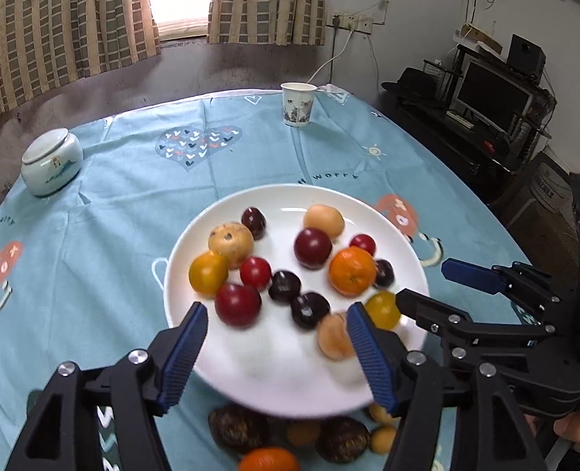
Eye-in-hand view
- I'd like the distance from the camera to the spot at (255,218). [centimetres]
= 27.9
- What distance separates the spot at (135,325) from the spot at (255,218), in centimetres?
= 16.8
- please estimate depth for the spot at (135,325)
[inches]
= 8.3
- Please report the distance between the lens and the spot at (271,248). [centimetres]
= 28.8
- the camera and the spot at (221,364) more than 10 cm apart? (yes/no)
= Yes.
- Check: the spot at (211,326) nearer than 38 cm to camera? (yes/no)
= Yes.
